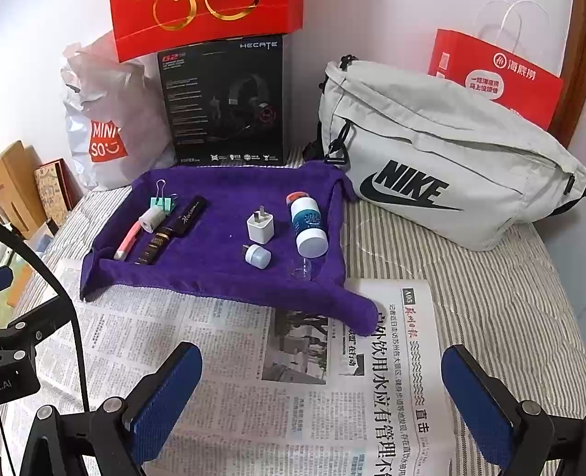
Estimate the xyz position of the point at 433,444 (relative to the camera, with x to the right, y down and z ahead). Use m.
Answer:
(0.118, 0.178, 0.173)

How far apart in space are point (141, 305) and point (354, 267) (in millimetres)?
265

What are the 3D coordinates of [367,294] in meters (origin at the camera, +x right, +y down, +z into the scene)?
(0.081, 0.061, 0.296)

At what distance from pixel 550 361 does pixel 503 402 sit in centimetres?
31.1

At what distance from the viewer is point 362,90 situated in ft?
1.065

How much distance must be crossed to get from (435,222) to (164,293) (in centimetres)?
36.0

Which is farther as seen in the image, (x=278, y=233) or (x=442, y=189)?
(x=278, y=233)

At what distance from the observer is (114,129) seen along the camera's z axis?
37.5cm

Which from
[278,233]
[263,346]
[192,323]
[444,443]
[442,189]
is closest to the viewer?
[444,443]

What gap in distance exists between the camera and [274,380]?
0.779 ft

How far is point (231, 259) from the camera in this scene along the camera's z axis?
33.9 cm

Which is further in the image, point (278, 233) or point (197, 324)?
point (278, 233)

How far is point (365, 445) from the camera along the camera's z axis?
18.0cm

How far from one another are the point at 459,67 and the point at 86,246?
653 mm

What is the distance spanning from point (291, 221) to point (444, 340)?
24.4 centimetres

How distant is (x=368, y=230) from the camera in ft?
1.227

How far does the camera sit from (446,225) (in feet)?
1.110

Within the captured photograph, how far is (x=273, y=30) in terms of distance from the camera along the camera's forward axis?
318 millimetres

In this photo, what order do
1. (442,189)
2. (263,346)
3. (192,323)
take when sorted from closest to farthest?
(263,346) → (192,323) → (442,189)

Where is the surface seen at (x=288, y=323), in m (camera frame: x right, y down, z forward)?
(-0.006, 0.087, 0.280)

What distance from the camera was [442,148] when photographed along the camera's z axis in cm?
30.7

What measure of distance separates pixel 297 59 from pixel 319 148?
178mm
